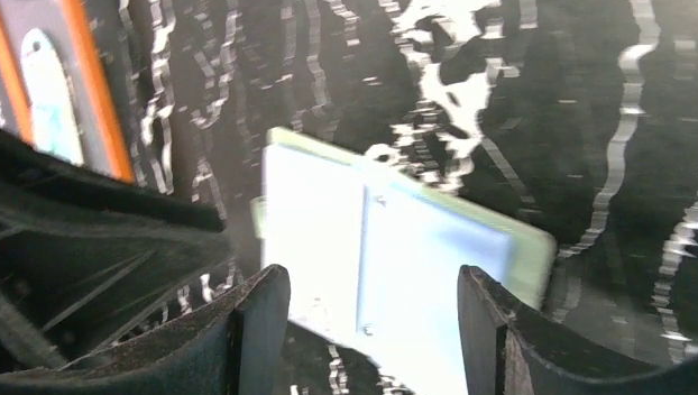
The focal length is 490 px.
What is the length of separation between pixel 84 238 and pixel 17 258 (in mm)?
21

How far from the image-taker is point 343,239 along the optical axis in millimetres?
238

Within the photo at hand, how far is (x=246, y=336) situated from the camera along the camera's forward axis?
104mm

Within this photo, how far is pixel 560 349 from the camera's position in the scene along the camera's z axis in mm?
76

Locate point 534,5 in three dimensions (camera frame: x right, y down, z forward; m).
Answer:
(0.062, -0.064, 0.158)

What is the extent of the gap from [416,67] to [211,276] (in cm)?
22.9

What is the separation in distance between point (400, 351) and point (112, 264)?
0.128m

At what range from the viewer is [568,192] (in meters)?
0.164

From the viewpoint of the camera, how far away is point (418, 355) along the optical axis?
8.58 inches

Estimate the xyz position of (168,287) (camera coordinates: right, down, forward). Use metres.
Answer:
(-0.077, 0.039, 0.217)

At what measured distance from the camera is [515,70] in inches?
6.60

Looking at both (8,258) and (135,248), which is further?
(135,248)

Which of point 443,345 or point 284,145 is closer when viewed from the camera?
point 443,345

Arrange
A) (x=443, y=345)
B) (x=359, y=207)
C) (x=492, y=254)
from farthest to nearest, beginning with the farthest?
(x=359, y=207) → (x=443, y=345) → (x=492, y=254)

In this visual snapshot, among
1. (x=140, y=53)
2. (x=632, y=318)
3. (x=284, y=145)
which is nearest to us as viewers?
(x=632, y=318)

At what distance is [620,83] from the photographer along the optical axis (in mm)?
145

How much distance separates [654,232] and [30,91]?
0.481 m

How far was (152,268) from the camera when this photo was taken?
0.687 ft

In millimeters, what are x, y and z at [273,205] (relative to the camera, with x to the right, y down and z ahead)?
(-41, 5, 272)

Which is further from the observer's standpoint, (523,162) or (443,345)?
(443,345)

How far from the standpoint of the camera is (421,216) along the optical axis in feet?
0.670

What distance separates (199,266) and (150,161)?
18.0 centimetres

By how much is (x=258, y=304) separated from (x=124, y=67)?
310mm
